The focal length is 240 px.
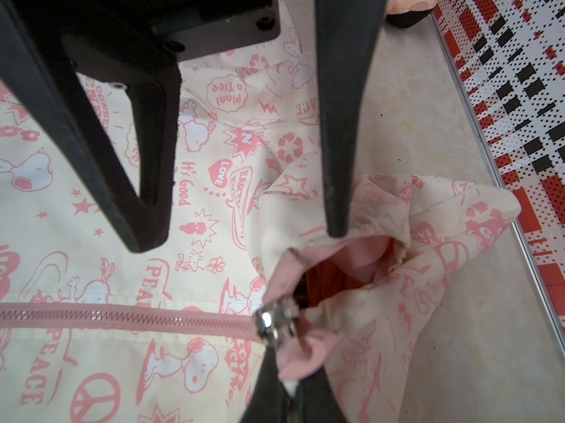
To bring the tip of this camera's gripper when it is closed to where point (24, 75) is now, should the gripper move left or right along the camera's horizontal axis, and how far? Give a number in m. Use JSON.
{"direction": "left", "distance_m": 0.067}

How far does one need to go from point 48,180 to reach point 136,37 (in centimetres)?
19.5

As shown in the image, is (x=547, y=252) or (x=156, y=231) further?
(x=547, y=252)

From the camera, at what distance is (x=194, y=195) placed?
0.786 feet

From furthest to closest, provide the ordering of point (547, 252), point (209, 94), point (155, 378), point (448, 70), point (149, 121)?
point (448, 70) > point (547, 252) > point (209, 94) > point (155, 378) > point (149, 121)

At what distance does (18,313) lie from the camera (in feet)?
0.588

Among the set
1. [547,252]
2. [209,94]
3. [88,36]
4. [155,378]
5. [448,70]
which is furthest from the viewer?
[448,70]

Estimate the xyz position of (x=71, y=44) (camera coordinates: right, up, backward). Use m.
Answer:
(-0.061, 0.045, -0.070)

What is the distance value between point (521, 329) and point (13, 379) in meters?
0.506

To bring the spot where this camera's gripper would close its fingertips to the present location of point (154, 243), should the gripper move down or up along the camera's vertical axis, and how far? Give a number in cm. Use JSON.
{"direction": "up", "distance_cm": 3.8}

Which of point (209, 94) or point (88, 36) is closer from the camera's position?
point (88, 36)

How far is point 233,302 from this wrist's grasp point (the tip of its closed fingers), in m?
0.129

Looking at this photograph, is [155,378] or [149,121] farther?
[155,378]

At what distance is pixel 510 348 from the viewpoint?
0.926 ft

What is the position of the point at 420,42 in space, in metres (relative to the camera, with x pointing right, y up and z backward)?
(0.294, 0.336, -0.494)

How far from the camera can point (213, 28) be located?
9.8 centimetres

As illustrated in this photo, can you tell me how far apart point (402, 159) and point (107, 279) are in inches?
14.92

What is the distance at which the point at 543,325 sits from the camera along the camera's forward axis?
1.018 ft

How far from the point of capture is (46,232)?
0.198 m

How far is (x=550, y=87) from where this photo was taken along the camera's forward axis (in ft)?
1.117

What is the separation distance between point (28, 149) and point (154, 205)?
227mm

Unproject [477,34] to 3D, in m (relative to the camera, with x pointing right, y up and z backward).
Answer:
(0.376, 0.318, -0.443)

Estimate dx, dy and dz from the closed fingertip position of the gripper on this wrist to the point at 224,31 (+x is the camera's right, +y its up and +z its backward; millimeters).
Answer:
(-27, 120, -4)

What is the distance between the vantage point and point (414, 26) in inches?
20.25

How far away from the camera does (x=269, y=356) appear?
7.4 cm

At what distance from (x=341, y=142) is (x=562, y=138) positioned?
47.6cm

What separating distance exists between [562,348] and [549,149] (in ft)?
0.851
